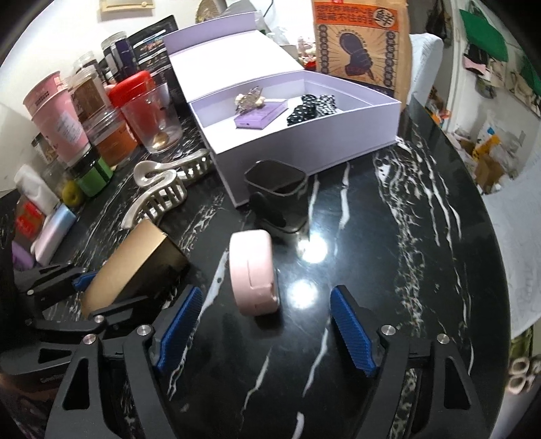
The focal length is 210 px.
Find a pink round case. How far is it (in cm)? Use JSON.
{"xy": [254, 274], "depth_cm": 9.7}
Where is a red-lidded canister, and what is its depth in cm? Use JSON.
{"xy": [133, 85], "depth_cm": 26.1}
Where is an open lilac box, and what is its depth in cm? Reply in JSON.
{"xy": [304, 142], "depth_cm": 17.0}
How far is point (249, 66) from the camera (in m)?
0.30
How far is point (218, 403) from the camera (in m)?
0.10
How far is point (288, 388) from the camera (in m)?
0.10
